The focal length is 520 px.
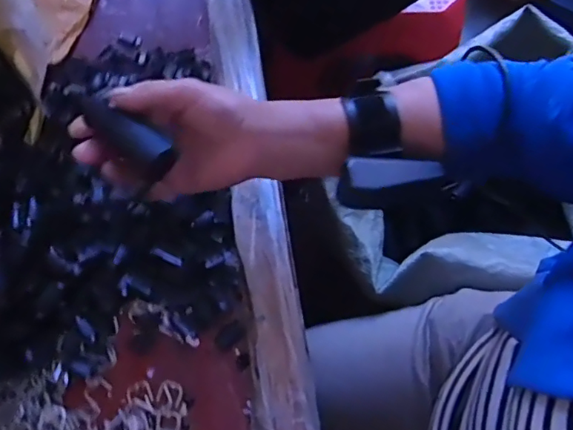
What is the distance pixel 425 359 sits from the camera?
0.492m

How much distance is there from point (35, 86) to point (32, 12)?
0.063 meters

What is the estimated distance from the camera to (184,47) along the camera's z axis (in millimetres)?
544

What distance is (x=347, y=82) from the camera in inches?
38.05

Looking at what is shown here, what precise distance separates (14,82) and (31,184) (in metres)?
0.110

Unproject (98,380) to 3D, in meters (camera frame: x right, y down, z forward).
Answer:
(-0.149, 0.132, 0.414)

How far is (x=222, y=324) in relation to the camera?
43.0 centimetres

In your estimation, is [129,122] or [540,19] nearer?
[129,122]

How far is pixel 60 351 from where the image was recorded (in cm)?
41.5

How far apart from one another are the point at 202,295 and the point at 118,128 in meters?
0.164

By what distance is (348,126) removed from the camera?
351 mm

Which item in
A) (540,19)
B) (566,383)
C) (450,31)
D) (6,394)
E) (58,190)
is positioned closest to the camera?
(566,383)

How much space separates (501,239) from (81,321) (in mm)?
501

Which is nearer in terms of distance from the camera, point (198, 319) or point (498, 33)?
point (198, 319)

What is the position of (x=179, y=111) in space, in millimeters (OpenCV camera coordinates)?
(-68, -66, 332)

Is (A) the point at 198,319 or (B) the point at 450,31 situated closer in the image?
(A) the point at 198,319

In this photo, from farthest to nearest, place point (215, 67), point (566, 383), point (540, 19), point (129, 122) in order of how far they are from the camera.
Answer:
point (540, 19)
point (215, 67)
point (129, 122)
point (566, 383)

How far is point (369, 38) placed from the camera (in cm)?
88.5

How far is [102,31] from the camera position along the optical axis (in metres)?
0.558

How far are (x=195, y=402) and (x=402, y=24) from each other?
684 mm

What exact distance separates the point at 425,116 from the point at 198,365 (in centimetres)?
26.0

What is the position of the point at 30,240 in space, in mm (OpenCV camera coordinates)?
(-210, 21, 426)

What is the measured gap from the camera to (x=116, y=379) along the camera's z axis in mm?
415
